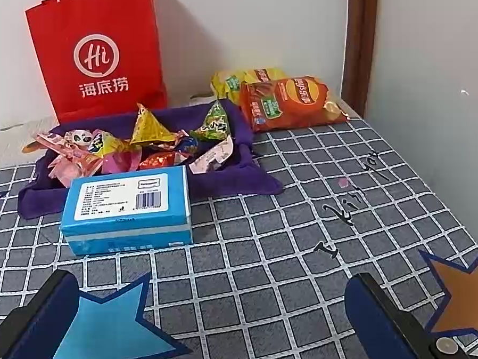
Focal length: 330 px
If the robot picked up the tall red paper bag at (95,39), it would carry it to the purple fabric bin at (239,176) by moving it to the right in the frame.
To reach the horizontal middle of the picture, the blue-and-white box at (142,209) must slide right.
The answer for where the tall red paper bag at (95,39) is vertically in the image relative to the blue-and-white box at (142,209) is up.
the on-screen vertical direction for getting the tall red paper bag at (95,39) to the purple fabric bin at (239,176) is down
